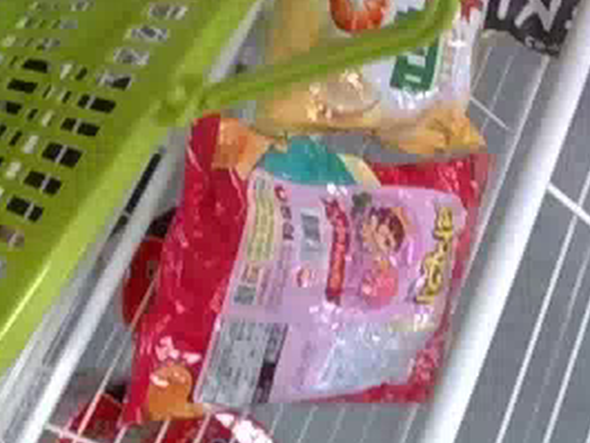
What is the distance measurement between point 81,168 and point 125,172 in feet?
0.066

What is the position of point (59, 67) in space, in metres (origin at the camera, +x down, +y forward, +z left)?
(-0.071, 0.402, 0.108)

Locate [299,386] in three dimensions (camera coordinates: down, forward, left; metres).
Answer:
(0.096, 0.529, -0.003)

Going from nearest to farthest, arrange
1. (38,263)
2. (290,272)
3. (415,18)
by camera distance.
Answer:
(415,18)
(38,263)
(290,272)

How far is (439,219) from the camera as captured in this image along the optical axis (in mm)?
566

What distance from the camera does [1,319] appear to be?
0.322 meters

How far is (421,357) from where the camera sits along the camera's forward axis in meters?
0.608

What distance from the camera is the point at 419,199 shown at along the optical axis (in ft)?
1.813

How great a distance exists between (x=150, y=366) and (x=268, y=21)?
0.217 m

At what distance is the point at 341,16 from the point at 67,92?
0.197 metres

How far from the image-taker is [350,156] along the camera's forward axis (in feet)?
1.761

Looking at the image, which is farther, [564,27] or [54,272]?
[564,27]

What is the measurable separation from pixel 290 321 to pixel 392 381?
0.419 feet

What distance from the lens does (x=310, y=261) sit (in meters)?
0.502

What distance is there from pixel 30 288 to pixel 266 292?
0.186 m

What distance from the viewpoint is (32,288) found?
1.065 feet

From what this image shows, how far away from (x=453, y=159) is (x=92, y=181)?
33.4 cm

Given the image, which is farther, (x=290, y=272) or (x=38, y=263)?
(x=290, y=272)

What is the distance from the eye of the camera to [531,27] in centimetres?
62.1

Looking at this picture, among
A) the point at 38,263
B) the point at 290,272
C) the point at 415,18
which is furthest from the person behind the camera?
the point at 290,272

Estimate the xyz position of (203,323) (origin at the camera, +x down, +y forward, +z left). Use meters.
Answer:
(0.055, 0.491, 0.049)

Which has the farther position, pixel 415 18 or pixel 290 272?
pixel 290 272

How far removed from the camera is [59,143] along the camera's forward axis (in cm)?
36.1
